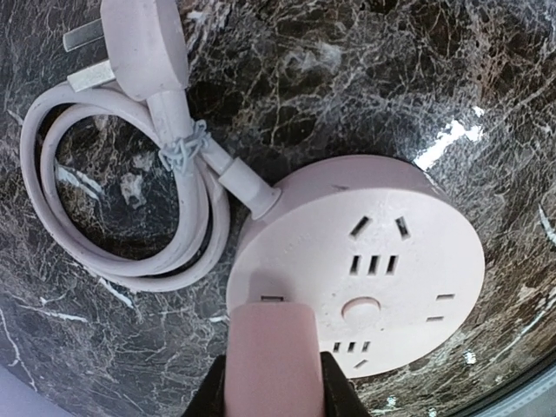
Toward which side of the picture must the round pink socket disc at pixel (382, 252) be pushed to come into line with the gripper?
left
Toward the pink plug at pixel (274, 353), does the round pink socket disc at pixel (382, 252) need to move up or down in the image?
down
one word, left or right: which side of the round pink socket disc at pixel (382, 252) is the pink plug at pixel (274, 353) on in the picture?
left
